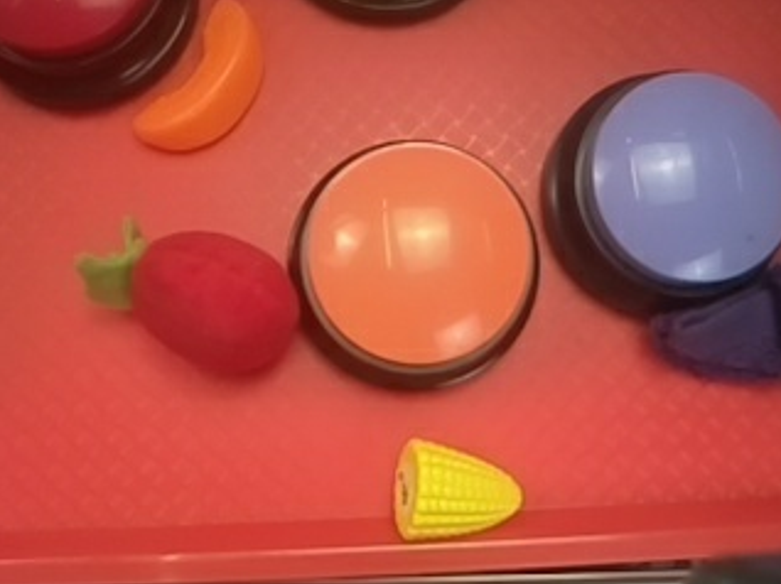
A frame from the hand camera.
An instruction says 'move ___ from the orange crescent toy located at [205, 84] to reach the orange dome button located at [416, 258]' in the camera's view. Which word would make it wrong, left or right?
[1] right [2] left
2
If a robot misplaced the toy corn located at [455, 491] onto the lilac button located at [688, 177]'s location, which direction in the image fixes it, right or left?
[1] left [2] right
1
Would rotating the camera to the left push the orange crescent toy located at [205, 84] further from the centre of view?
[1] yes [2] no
2
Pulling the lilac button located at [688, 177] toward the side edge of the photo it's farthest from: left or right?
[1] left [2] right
1
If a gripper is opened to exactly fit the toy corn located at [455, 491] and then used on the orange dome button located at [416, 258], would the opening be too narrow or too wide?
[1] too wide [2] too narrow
2
